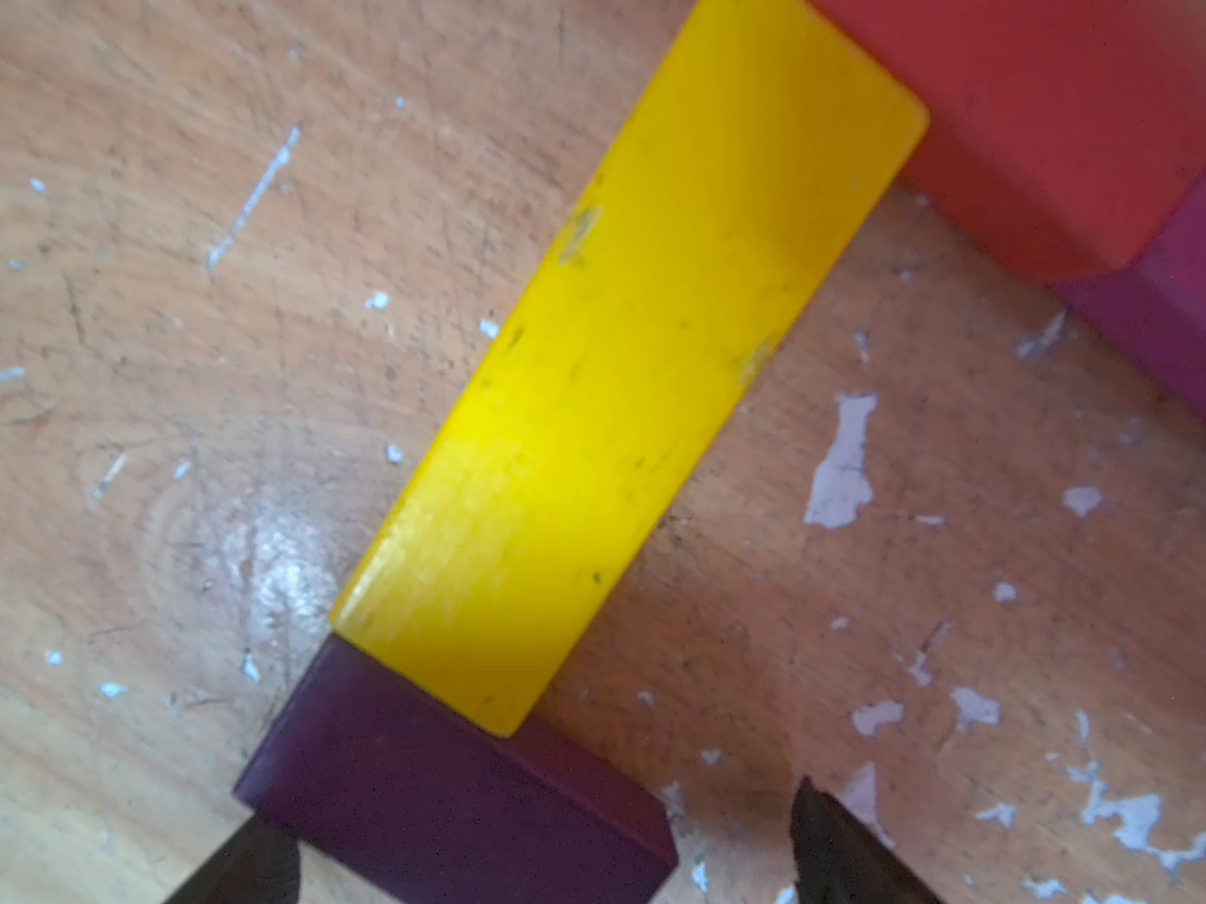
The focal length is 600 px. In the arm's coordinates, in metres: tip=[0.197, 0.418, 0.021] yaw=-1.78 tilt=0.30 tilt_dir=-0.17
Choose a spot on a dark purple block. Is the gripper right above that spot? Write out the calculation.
Dark purple block: pixel (451, 845)
Going straight down, the gripper lands at: (551, 833)
Error right in the picture ≈ -0.015 m
Error up in the picture ≈ 0.004 m
Picture right, in the arm's axes = (cos(yaw), sin(yaw)) = (cos(-1.78), sin(-1.78)) = (-0.208, -0.978)
Picture up, in the arm's axes = (-sin(yaw), cos(yaw)) = (0.978, -0.208)
Move = error right * picture right + error up * picture up = -0.015 * (-0.208, -0.978) + 0.004 * (0.978, -0.208) = (0.007, 0.014) m
Goal = tip + move = (0.197, 0.418) + (0.007, 0.014) = (0.204, 0.432) m
Distance to move = sqrt(0.007^2 + 0.014^2) = 0.016 m
Lined up (within 0.02 m)? 0.016 < 0.02, so yes
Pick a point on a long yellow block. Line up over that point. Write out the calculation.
Long yellow block: pixel (624, 376)
Going straight down, the gripper lands at: (551, 833)
Error right in the picture ≈ 0.008 m
Error up in the picture ≈ 0.067 m
Picture right, in the arm's axes = (cos(yaw), sin(yaw)) = (cos(-1.78), sin(-1.78)) = (-0.208, -0.978)
Picture up, in the arm's axes = (-sin(yaw), cos(yaw)) = (0.978, -0.208)
Move = error right * picture right + error up * picture up = 0.008 * (-0.208, -0.978) + 0.067 * (0.978, -0.208) = (0.064, -0.022) m
Goal = tip + move = (0.197, 0.418) + (0.064, -0.022) = (0.261, 0.396) m
Distance to move = sqrt(0.064^2 + (-0.022)^2) = 0.068 m
Lined up already (within 0.02 m)? 0.068 >= 0.02, so no
